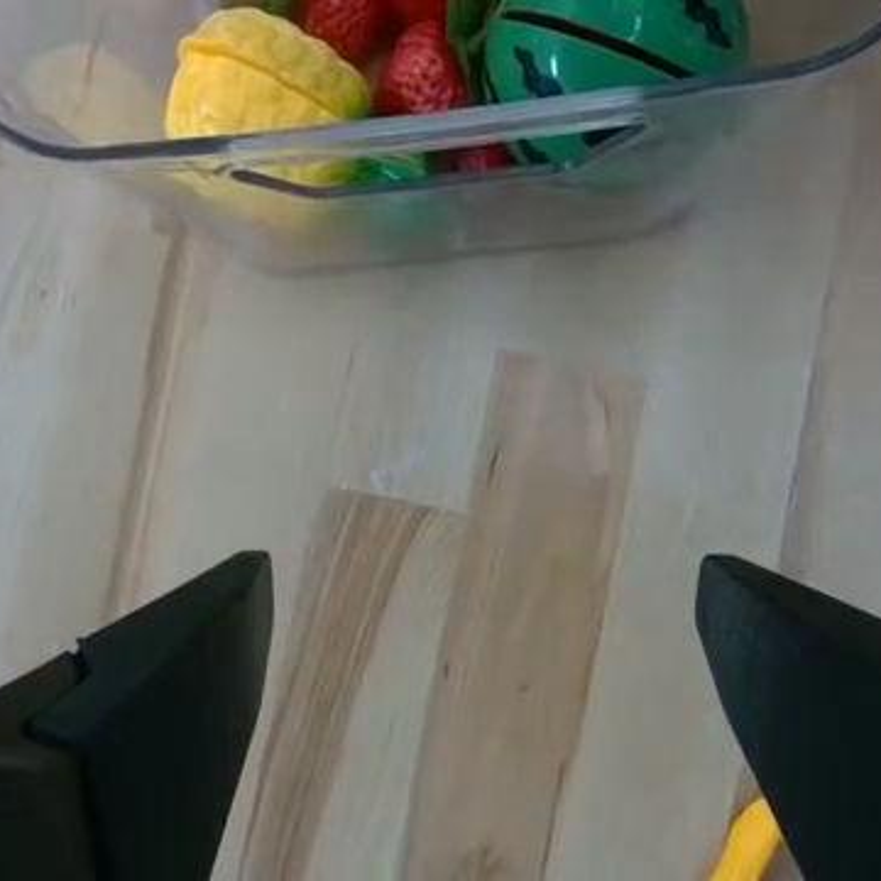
After trading the spots of the tupperware and the red strawberry at (422, 86), which way would the tupperware have moved in the picture, right or left?
=> right
If you cut out the tupperware and the red strawberry at (422, 86) and pasted them in a row reversing their left-to-right order, which would be leftmost, the tupperware or the red strawberry at (422, 86)?
=> the red strawberry
